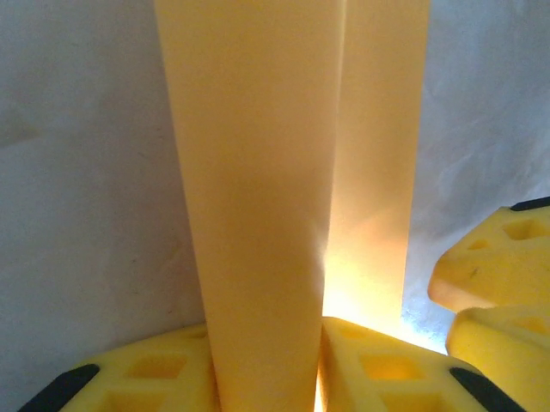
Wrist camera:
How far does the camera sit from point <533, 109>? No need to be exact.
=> Around 15 centimetres.
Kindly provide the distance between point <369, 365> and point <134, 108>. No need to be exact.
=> That's roughly 7 centimetres.
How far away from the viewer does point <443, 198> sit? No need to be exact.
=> The depth is 13 centimetres.
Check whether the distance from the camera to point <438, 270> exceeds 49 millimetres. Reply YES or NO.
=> YES
